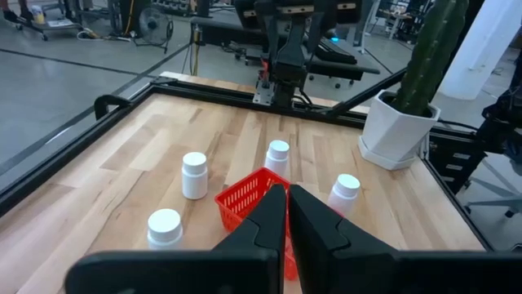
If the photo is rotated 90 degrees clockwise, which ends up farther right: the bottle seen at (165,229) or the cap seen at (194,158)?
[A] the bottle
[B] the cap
B
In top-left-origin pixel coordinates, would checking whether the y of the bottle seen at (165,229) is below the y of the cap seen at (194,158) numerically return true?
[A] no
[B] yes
A
